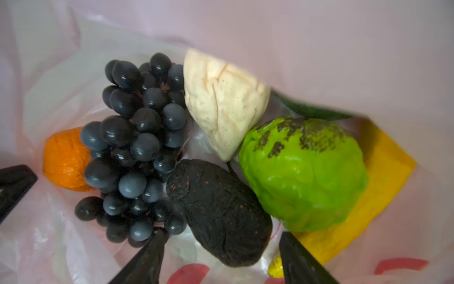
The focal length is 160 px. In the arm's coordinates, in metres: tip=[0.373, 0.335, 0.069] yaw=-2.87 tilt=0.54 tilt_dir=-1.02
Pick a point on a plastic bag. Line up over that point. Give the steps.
Plastic bag: at (57, 49)
Spot straight below the gripper: (221, 237)
Gap right in the image ≈ -0.199 m
Gap up in the image ≈ 0.163 m
Image right, in the arm's axes = (cos(yaw), sin(yaw)) = (cos(-2.87), sin(-2.87)) = (-0.963, -0.268)
Image up, in the arm's axes = (-sin(yaw), cos(yaw)) = (0.268, -0.963)
Move = gap right * image right + gap up * image up = -0.199 * (-0.963, -0.268) + 0.163 * (0.268, -0.963) = (0.235, -0.104) m
New position = tip + move = (0.373, 0.335) + (0.235, -0.104) = (0.608, 0.231) m
Length of the move = sqrt(0.235^2 + (-0.104)^2) = 0.257 m
Lined up before the move (within 0.02 m)? 0.257 >= 0.02, so no
